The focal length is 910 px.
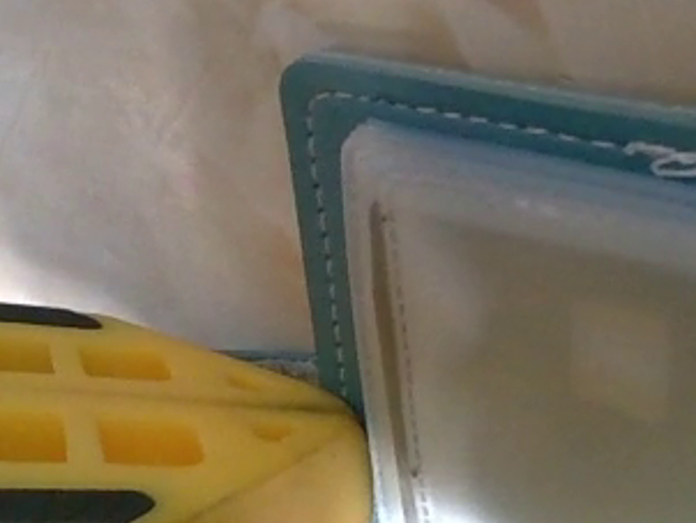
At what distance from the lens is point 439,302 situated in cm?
8.8

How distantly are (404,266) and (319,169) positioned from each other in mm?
16

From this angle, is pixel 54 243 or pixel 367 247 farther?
pixel 54 243

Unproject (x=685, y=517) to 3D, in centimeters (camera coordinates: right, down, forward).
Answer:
(3.0, 2.3, 7.9)

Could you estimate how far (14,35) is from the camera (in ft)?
0.418

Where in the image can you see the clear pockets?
[674,438]

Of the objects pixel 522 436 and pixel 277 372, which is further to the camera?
pixel 277 372

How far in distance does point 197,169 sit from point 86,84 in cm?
2.1

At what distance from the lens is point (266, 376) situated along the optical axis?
11.3 cm

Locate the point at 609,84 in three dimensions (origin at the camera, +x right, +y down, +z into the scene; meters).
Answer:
(0.022, -0.015, 0.075)

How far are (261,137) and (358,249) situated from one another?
0.021 metres

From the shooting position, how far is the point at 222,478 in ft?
0.289

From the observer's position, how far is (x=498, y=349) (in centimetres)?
8.5

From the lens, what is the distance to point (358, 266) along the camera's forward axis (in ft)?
0.310

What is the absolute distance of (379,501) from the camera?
0.364 ft

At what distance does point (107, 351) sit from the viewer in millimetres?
112

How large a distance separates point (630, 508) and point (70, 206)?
3.70 inches

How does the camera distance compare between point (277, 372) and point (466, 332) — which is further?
point (277, 372)
